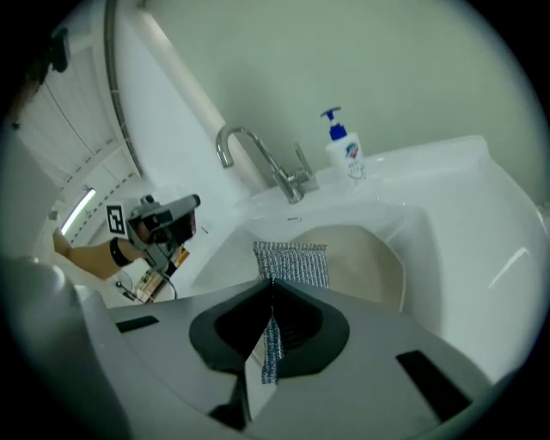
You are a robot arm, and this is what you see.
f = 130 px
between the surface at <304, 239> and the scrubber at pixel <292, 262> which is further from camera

The surface at <304, 239>.

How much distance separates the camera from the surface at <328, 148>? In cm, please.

22.2 cm.

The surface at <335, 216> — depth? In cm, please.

28.4 cm.

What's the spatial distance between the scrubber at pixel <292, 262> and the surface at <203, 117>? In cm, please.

64.2 cm.

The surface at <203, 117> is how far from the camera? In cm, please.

42.3 cm.

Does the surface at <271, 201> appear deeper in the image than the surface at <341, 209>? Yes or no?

Yes.

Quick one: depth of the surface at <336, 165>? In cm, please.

23.6 cm.

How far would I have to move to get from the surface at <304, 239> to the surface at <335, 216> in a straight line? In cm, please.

12.0 cm.

